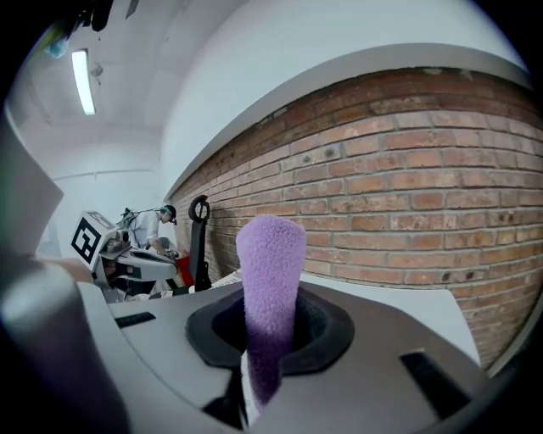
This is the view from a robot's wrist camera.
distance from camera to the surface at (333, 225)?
41.1 cm
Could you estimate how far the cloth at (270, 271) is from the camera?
6.5 cm
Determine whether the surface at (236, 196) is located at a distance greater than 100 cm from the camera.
No
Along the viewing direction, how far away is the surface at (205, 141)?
62.0 cm
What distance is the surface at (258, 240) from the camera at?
6.9 cm
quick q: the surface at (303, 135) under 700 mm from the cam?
Yes
